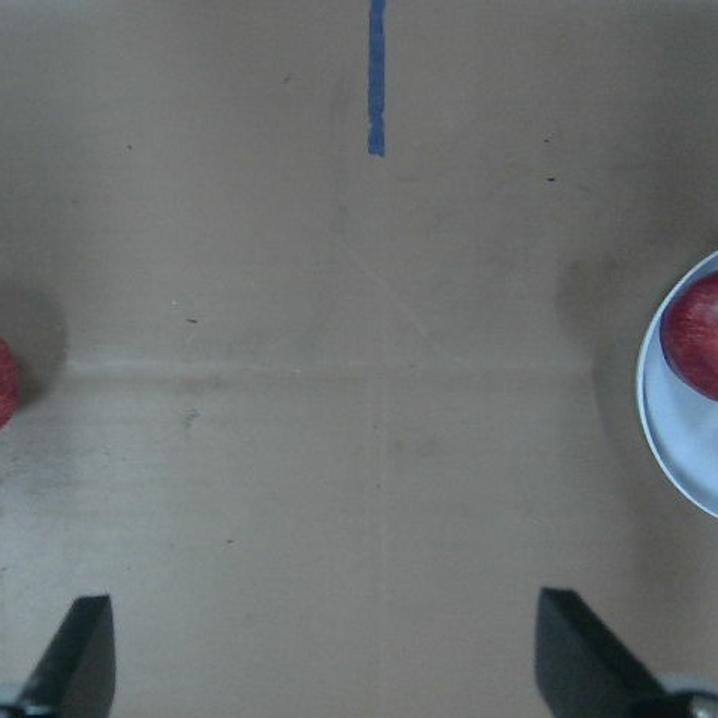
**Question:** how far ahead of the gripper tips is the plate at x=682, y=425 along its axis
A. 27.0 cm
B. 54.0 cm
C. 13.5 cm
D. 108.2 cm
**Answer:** A.

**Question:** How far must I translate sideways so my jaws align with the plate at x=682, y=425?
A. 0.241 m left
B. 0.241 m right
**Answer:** B.

